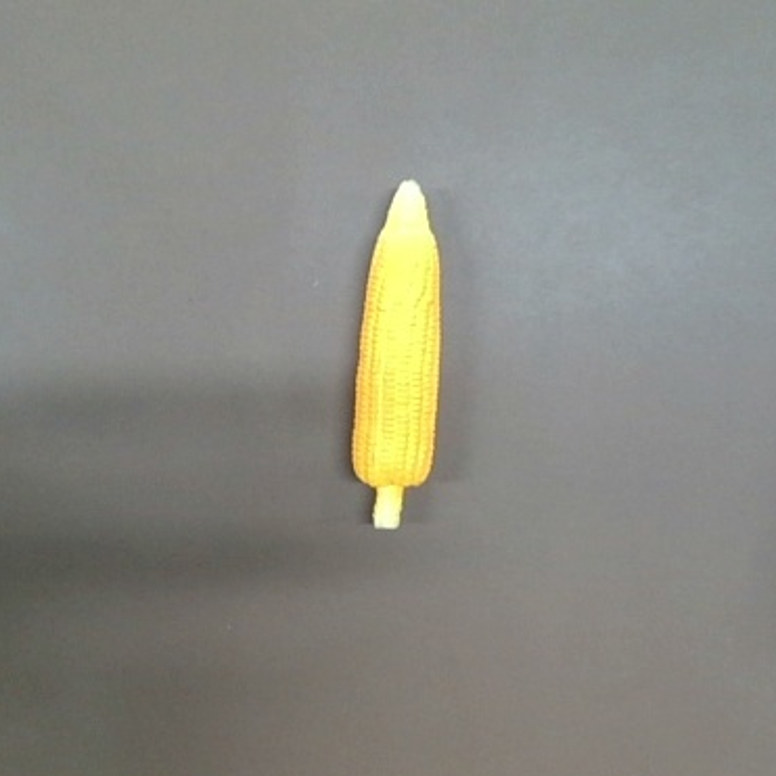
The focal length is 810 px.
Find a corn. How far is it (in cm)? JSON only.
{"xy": [402, 314], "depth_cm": 47.3}
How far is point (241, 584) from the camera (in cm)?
55.5
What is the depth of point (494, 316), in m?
0.512
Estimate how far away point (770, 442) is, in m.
0.531
